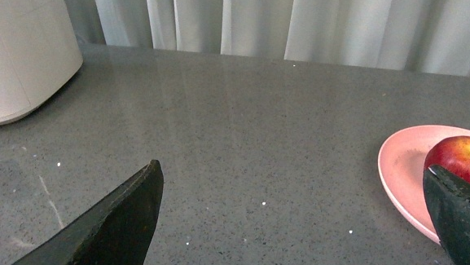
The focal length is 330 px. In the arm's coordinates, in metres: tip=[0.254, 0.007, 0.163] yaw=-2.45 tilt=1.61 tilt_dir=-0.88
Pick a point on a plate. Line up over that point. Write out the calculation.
Plate: pixel (402, 153)
Going straight down, the gripper lands: below the picture
Error right in the picture ≈ 0.200 m
Error up in the picture ≈ 0.294 m
Picture right, in the arm's axes = (cos(yaw), sin(yaw)) = (cos(-2.45), sin(-2.45)) = (-0.770, -0.638)
Picture up, in the arm's axes = (-sin(yaw), cos(yaw)) = (0.638, -0.770)
Move = error right · picture right + error up · picture up = 0.200 · (-0.770, -0.638) + 0.294 · (0.638, -0.770) = (0.034, -0.354) m
New position = tip + move = (0.254, 0.007) + (0.034, -0.354) = (0.288, -0.347) m
Distance to move = √(0.034² + (-0.354)²) = 0.356 m
Lined up before the move (within 0.02 m)? 0.356 ≥ 0.02, so no
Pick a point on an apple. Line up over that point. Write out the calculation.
Apple: pixel (469, 157)
Going straight down, the gripper lands: below the picture
Error right in the picture ≈ 0.230 m
Error up in the picture ≈ 0.211 m
Picture right, in the arm's axes = (cos(yaw), sin(yaw)) = (cos(-2.45), sin(-2.45)) = (-0.770, -0.638)
Picture up, in the arm's axes = (-sin(yaw), cos(yaw)) = (0.638, -0.770)
Move = error right · picture right + error up · picture up = 0.230 · (-0.770, -0.638) + 0.211 · (0.638, -0.770) = (-0.042, -0.309) m
New position = tip + move = (0.254, 0.007) + (-0.042, -0.309) = (0.212, -0.302) m
Distance to move = √((-0.042)² + (-0.309)²) = 0.312 m
Lined up before the move (within 0.02 m)? 0.312 ≥ 0.02, so no
